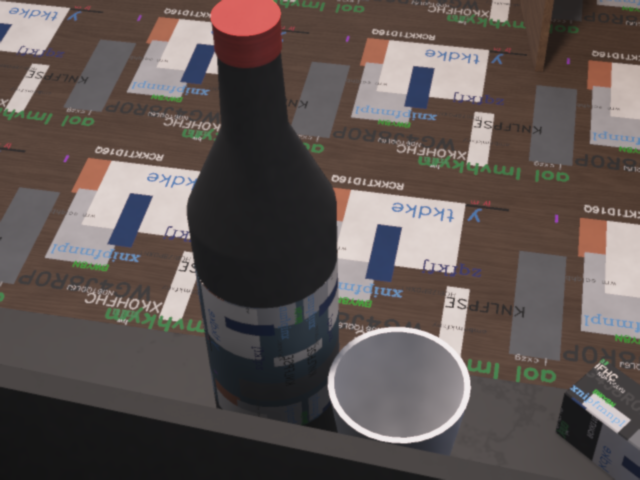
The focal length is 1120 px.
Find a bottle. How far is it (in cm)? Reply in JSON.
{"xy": [264, 236], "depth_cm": 53.3}
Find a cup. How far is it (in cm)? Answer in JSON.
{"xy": [400, 389], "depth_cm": 64.5}
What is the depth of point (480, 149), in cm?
183.5
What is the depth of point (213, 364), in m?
0.629
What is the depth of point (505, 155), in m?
1.824
